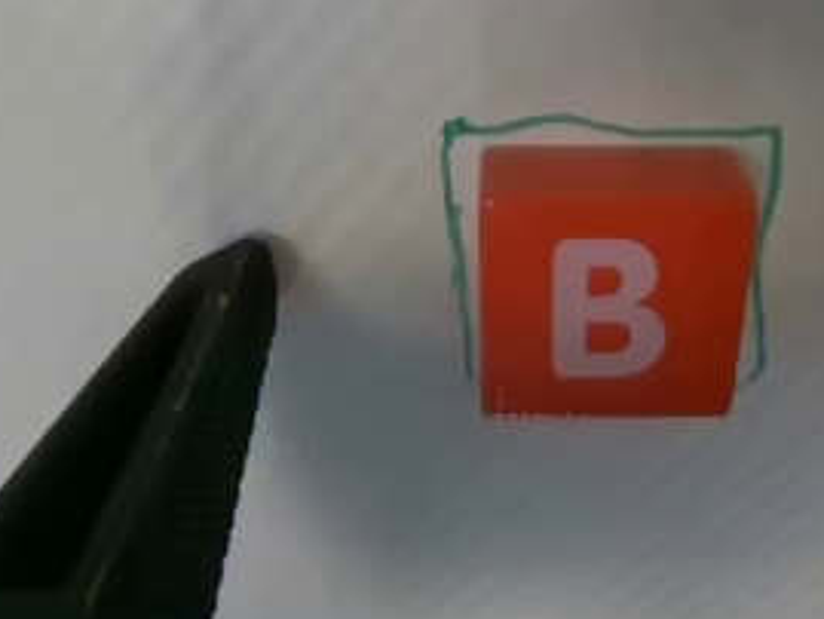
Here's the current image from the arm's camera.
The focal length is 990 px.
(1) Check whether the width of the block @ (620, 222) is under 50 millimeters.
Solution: Yes.
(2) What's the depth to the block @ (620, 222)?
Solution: 0.105 meters.
